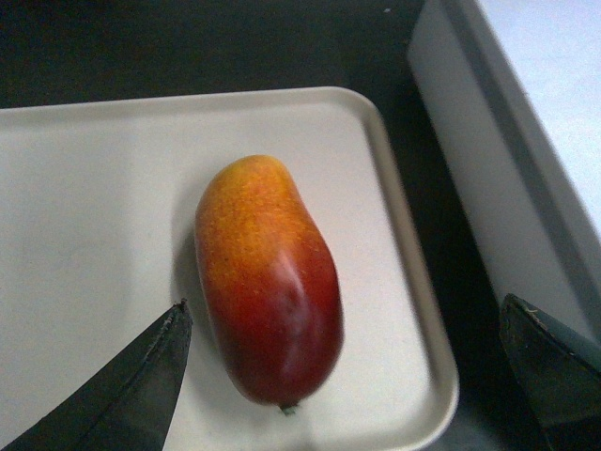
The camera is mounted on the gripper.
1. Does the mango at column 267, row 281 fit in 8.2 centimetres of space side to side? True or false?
true
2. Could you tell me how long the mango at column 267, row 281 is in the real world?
11.4 centimetres
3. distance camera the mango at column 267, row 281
15.3 centimetres
